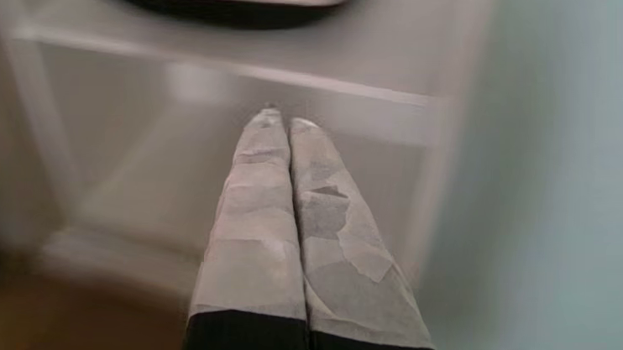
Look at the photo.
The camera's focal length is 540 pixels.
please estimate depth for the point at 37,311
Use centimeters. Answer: around 100.4 cm
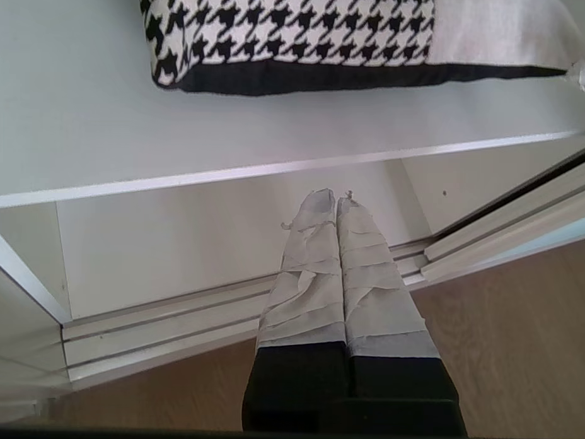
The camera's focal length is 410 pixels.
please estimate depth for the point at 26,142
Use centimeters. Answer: around 28.7 cm
